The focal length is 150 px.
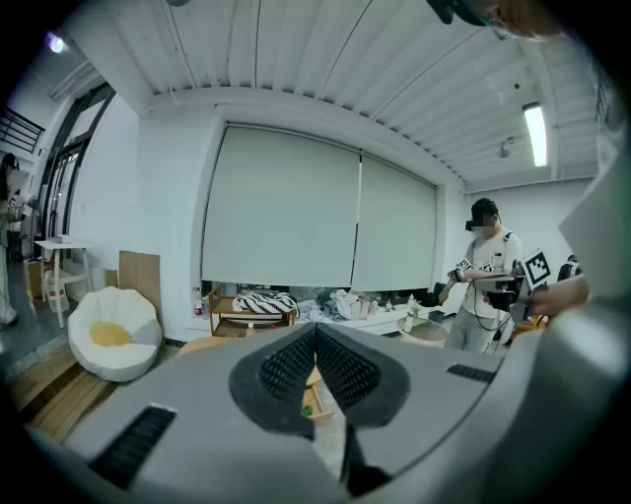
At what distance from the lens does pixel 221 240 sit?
1400 mm

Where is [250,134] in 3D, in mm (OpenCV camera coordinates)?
(-733, -1361, 1386)

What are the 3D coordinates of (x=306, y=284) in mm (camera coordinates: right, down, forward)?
(-93, 382, 1668)

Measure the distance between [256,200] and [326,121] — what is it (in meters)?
1.224

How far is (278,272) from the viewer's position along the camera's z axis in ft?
5.175

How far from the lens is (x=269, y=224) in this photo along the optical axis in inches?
59.95

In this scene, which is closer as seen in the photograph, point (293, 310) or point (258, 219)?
point (293, 310)

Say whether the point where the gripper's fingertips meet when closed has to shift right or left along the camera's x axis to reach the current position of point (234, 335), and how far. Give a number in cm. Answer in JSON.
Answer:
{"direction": "left", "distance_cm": 57.5}

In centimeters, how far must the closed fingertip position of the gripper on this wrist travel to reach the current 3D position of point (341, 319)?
169.2

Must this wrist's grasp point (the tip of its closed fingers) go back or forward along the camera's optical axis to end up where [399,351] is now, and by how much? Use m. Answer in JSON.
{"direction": "back", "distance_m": 0.047}

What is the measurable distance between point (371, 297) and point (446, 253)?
1634 mm

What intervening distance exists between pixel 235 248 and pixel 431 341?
2136 millimetres

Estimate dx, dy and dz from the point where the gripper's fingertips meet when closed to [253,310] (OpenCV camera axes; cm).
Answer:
(-46.2, 39.3, 92.5)

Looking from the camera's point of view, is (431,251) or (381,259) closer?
(381,259)

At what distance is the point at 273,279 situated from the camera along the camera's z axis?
5.137 ft

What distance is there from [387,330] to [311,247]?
158.3cm

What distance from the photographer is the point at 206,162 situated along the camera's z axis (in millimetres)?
1154

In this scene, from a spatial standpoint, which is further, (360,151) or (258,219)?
(360,151)

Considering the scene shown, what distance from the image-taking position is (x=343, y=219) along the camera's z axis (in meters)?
1.750

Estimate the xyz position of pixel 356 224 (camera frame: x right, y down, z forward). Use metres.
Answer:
(0.525, -0.333, 1.806)

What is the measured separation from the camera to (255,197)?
4.809ft

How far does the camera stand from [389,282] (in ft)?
6.603

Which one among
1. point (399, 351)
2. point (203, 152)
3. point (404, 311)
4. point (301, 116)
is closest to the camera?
point (399, 351)

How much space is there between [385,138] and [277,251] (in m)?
2.026

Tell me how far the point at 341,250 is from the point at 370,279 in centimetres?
58.4

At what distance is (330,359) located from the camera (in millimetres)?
89

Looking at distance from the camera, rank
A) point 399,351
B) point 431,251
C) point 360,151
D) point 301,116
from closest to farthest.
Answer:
point 399,351
point 301,116
point 360,151
point 431,251
